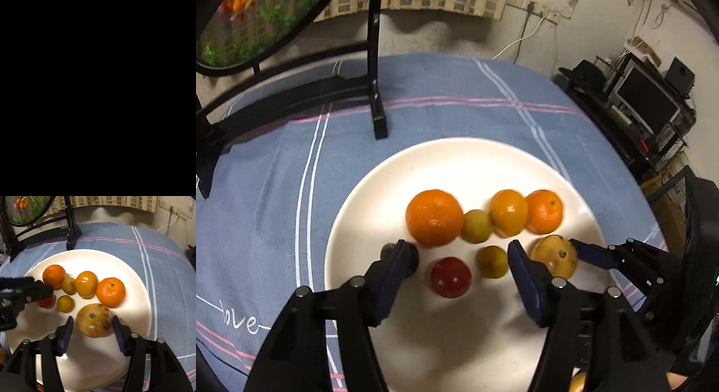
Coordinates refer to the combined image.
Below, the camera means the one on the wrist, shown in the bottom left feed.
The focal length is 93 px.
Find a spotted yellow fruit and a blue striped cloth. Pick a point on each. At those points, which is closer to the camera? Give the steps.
Spotted yellow fruit: at (94, 320), depth ~ 10.0 cm
Blue striped cloth: at (170, 271), depth ~ 16.1 cm
Depths: 10.0 < 16.1
Closer to the camera: spotted yellow fruit
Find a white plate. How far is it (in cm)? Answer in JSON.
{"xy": [124, 268], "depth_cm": 15.1}
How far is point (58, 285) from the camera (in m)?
0.156
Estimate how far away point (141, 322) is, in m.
0.106
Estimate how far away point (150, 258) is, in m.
0.186
